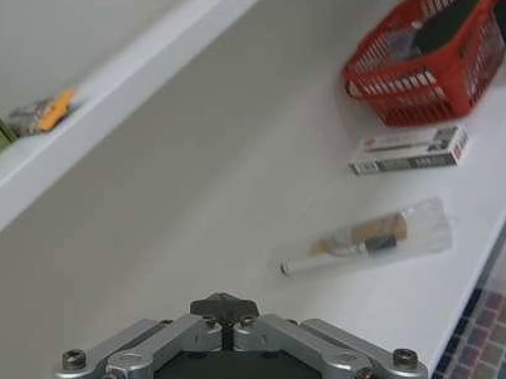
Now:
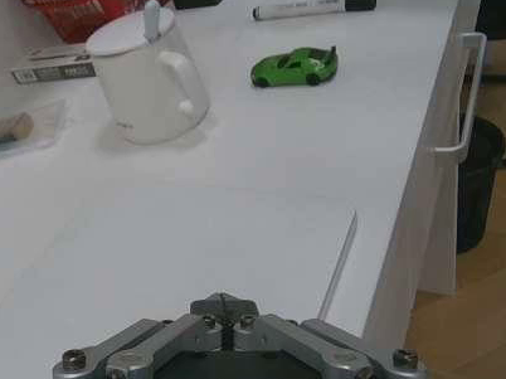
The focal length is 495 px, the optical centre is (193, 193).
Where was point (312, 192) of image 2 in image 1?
out of view
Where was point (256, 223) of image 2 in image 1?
out of view
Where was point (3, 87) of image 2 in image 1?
[338, 178]
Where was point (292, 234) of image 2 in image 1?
out of view
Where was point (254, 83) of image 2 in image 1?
out of view
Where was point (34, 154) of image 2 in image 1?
[426, 258]
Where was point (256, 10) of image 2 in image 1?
out of view
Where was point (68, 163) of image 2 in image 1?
[480, 270]
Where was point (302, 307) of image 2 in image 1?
out of view
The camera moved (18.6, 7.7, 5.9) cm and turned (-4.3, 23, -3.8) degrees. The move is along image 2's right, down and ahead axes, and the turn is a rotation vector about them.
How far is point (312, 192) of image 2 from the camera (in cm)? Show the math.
In image 1: out of view, so can't triangulate
Depth by eye: about 34.9 cm
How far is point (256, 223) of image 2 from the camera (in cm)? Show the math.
In image 1: out of view, so can't triangulate
Depth by eye: about 33.0 cm
